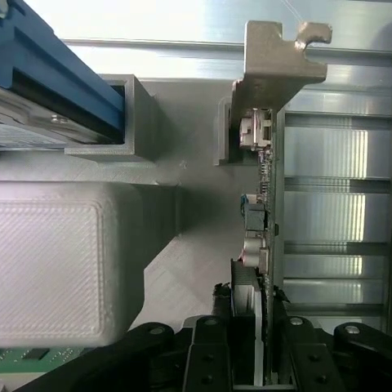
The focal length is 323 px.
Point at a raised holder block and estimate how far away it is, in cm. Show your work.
Pixel: (48, 261)
Opposite edges: (76, 183), (76, 346)
Apparent size = 346 - 183 = 163 px
Real size ≈ 2.7 cm
Distance from the camera = focal length × real size / apparent size = 323 × 2.7 / 163 = 5.4 cm
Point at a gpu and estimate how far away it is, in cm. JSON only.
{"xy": [266, 205], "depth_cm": 13.2}
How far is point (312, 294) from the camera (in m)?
0.204
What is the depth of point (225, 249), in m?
0.195
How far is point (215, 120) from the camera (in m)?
0.191
